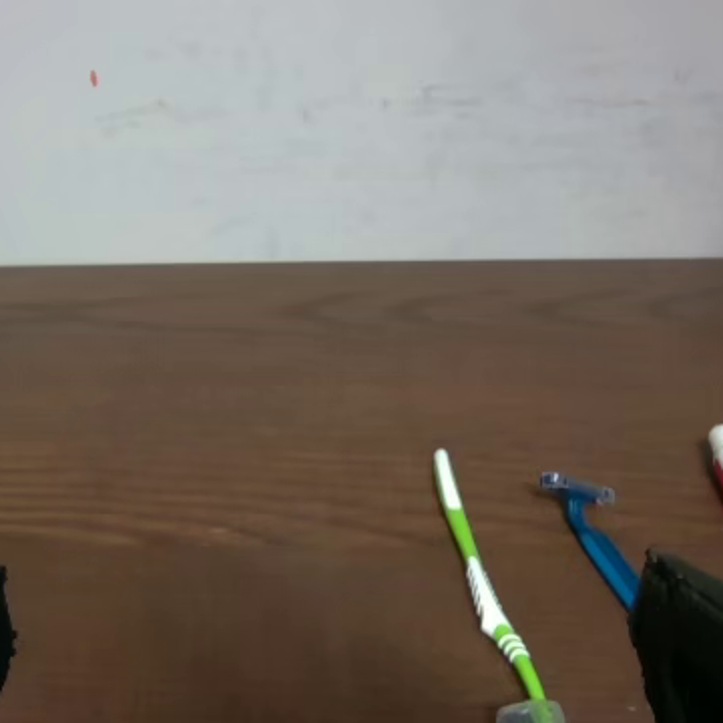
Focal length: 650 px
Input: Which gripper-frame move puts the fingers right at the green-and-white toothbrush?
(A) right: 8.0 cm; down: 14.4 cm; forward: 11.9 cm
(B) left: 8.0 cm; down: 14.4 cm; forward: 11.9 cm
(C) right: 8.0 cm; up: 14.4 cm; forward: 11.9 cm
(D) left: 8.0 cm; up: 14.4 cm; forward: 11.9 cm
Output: (A) right: 8.0 cm; down: 14.4 cm; forward: 11.9 cm
